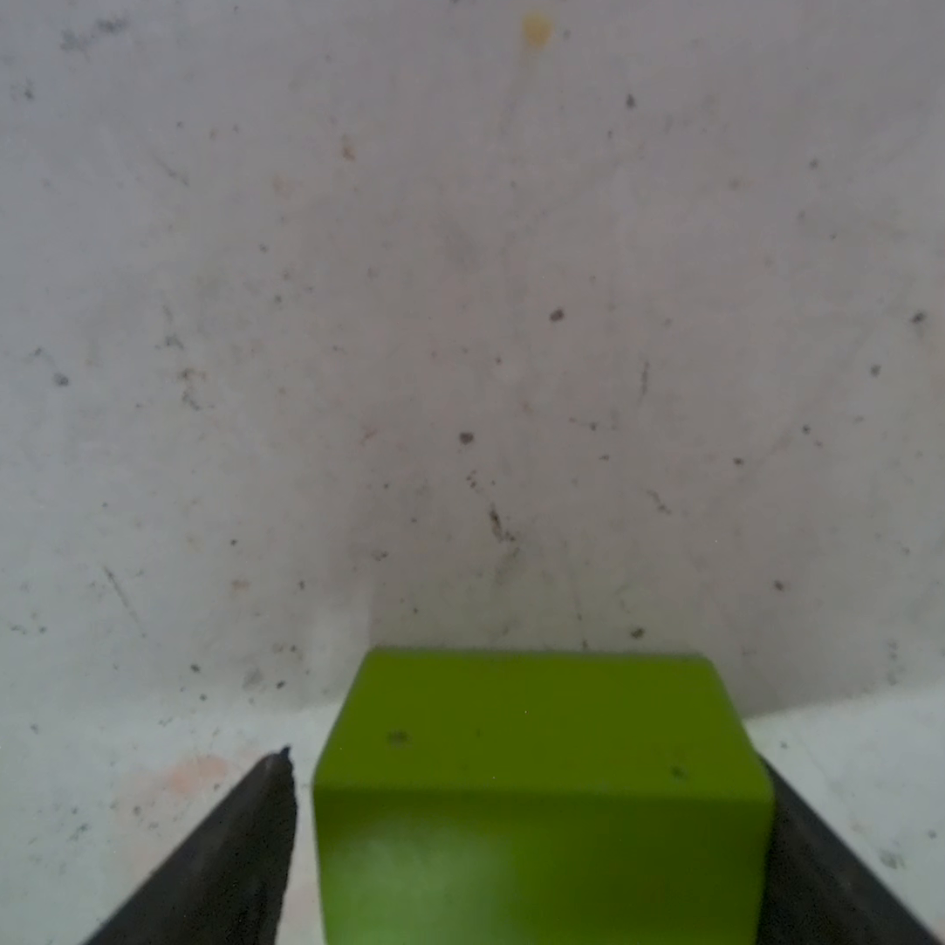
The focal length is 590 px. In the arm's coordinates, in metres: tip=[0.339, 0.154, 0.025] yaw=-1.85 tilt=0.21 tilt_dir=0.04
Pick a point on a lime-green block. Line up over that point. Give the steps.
Lime-green block: at (539, 795)
Going straight down, the gripper lands at: (501, 790)
Error right in the picture ≈ 0.006 m
Error up in the picture ≈ 0.013 m
Picture right, in the arm's axes = (cos(yaw), sin(yaw)) = (cos(-1.85), sin(-1.85)) = (-0.276, -0.961)
Picture up, in the arm's axes = (-sin(yaw), cos(yaw)) = (0.961, -0.276)
Move = error right · picture right + error up · picture up = 0.006 · (-0.276, -0.961) + 0.013 · (0.961, -0.276) = (0.011, -0.009) m
Target = tip + move = (0.339, 0.154) + (0.011, -0.009) = (0.350, 0.145) m
Length of the move = √(0.011² + (-0.009)²) = 0.014 m
Lined up already (within 0.02 m)? 0.014 < 0.02, so yes
